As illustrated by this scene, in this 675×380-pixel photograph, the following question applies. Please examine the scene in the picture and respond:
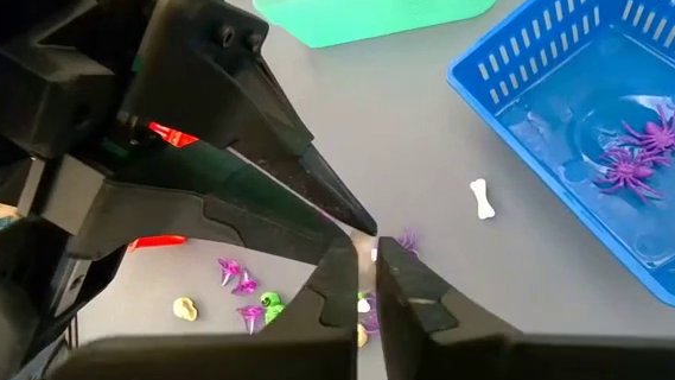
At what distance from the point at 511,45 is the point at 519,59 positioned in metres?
0.01

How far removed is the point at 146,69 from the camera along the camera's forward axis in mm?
86

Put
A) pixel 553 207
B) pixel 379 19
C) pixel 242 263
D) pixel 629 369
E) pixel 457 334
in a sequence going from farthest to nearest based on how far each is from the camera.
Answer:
pixel 242 263, pixel 379 19, pixel 553 207, pixel 457 334, pixel 629 369

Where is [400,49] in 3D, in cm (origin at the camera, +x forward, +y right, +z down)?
(30.9, 5.0, -11.2)

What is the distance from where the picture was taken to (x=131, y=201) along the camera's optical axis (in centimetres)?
10.0

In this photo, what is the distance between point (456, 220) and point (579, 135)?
0.279 feet

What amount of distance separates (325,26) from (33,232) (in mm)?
266

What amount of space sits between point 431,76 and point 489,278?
0.15 meters

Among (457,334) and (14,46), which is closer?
(457,334)

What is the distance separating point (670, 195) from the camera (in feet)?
0.64

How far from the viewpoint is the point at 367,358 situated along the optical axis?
0.25 metres

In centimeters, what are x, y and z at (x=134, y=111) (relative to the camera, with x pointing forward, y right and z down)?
(9.0, -4.8, -1.9)

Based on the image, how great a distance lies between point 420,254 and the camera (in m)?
0.25

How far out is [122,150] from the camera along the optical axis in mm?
108

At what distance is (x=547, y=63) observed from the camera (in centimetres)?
23.8

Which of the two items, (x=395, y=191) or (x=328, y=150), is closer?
(x=395, y=191)

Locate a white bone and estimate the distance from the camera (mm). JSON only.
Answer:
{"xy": [483, 198], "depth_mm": 240}

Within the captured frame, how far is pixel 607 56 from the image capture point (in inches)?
9.02
